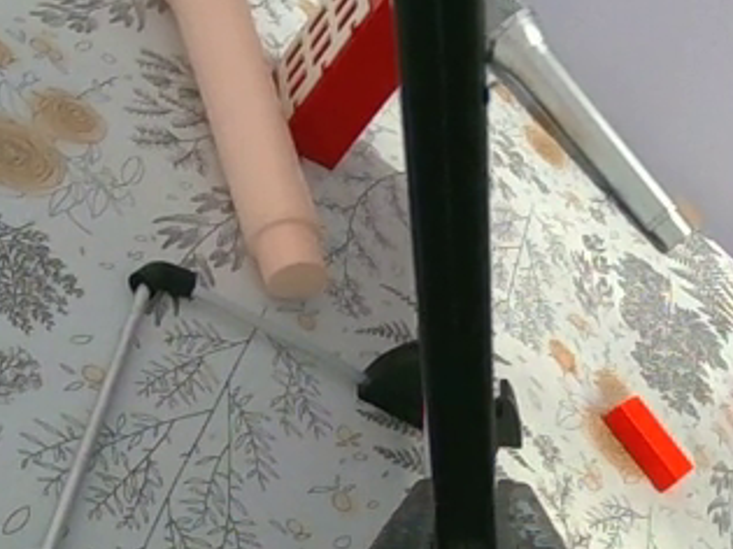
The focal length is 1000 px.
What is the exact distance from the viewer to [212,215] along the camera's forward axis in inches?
17.07

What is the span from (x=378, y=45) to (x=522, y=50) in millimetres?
305

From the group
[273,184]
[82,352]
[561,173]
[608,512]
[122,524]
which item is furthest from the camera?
[561,173]

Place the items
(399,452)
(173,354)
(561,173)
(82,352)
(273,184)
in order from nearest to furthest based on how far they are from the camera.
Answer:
(82,352), (173,354), (399,452), (273,184), (561,173)

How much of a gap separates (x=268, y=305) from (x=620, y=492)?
0.200m

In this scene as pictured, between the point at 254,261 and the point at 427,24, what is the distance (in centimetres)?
35.1

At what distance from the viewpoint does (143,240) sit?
39.6 cm

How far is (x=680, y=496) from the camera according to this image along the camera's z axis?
509 mm

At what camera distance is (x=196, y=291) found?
390 mm

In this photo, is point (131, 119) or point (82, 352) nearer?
point (82, 352)

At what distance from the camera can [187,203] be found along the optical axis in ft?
1.407

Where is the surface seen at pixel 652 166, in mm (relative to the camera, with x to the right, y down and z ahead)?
(244, -91, 839)

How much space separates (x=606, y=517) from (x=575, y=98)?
38.2 cm

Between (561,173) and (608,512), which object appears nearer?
(608,512)

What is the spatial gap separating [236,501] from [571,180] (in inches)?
17.72

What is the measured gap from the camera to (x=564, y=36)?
818mm

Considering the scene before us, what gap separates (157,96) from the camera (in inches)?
18.50

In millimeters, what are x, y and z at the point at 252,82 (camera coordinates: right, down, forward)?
(-48, -84, 463)

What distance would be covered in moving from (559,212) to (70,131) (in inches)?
13.70

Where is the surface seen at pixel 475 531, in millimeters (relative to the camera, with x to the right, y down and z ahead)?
(11, 25, 96)

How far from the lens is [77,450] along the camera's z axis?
30.9 centimetres

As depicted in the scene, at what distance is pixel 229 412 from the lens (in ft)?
1.180

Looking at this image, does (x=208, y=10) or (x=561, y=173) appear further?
(x=561, y=173)
